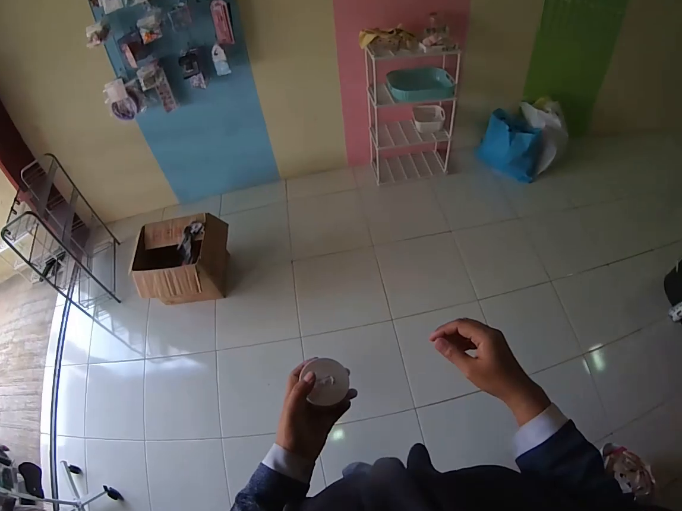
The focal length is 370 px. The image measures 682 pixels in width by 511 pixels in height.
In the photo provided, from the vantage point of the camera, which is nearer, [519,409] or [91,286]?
[519,409]

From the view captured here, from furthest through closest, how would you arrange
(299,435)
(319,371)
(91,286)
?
1. (91,286)
2. (319,371)
3. (299,435)

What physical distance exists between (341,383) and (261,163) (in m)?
1.673

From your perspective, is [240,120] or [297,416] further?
[240,120]

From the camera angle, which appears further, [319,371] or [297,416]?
[319,371]

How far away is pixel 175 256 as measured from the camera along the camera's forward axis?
1.558m

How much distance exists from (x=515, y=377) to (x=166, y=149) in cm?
187.8

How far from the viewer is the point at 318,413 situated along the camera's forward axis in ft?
1.379

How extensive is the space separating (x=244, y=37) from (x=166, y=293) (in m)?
1.126

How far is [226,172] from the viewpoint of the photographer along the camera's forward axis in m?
1.878

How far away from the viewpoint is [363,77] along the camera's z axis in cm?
165.6

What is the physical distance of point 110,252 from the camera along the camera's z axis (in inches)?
70.93

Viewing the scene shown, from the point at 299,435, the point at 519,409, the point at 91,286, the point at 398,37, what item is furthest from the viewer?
the point at 91,286

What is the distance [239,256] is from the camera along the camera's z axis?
179.0 centimetres

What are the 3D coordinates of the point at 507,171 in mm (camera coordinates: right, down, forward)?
(903, -462, 1811)

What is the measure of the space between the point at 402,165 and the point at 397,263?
65.1cm

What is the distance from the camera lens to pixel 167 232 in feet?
5.047

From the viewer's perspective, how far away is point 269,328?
5.124ft

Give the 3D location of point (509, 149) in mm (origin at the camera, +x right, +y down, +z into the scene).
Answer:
(890, -569, 1741)

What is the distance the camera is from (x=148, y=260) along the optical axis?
1.498m

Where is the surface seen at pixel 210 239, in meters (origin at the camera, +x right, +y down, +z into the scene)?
(-0.570, -0.066, 1.529)

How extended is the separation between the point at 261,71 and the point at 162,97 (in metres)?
0.476

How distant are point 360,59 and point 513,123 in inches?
37.17
